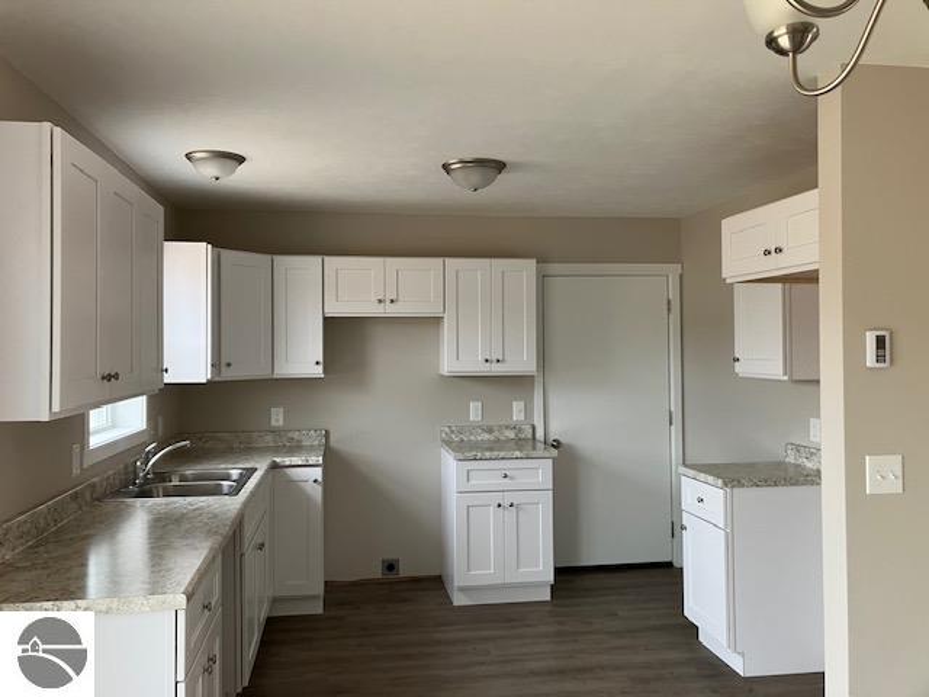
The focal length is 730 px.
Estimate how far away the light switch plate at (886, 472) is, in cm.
228.7
